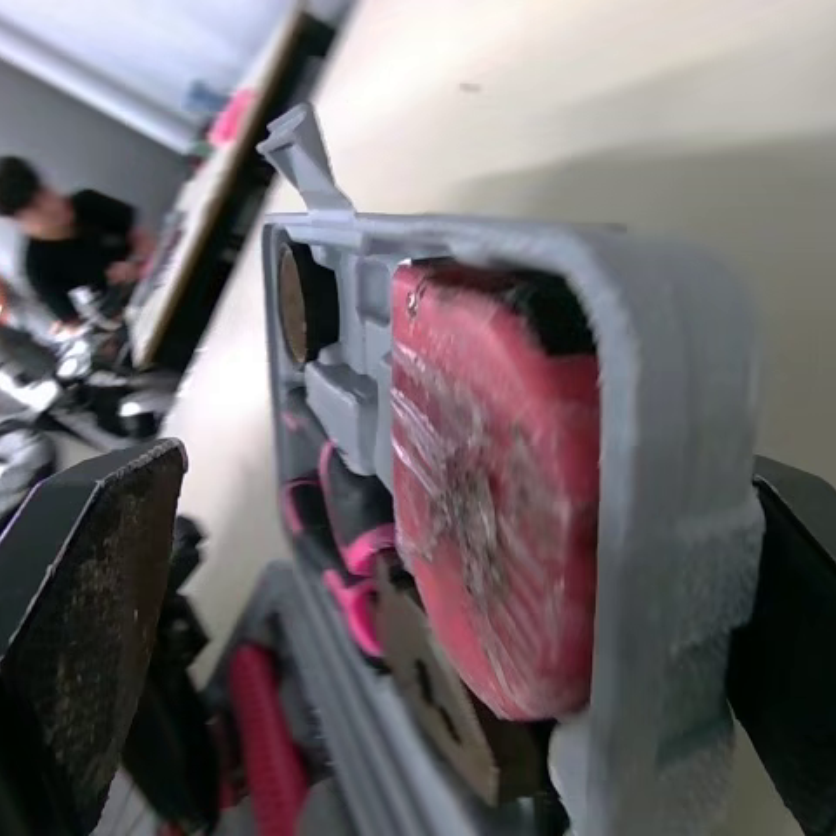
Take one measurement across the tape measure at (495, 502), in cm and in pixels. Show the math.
Physical span ~ 5.3 cm
Edges: (495, 269), (495, 713)
Span in the image = 713 - 269 = 444 px
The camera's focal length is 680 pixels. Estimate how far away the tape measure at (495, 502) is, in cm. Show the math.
Depth = focal length * physical span / span in the image = 680 * 5.3 / 444 = 8.1 cm
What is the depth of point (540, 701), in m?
0.07
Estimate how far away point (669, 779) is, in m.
0.07
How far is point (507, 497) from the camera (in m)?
0.07
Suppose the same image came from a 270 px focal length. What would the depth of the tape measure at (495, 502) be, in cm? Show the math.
Depth = focal length * physical span / span in the image = 270 * 5.3 / 444 = 3.2 cm
